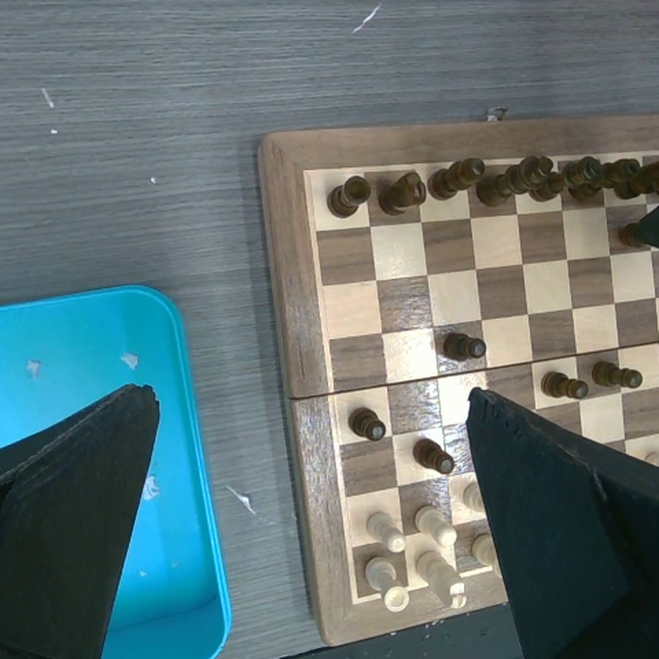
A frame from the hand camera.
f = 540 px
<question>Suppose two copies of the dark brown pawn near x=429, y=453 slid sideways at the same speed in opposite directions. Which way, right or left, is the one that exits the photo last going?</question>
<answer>Left</answer>
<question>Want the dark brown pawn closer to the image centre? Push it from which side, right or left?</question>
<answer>Right</answer>
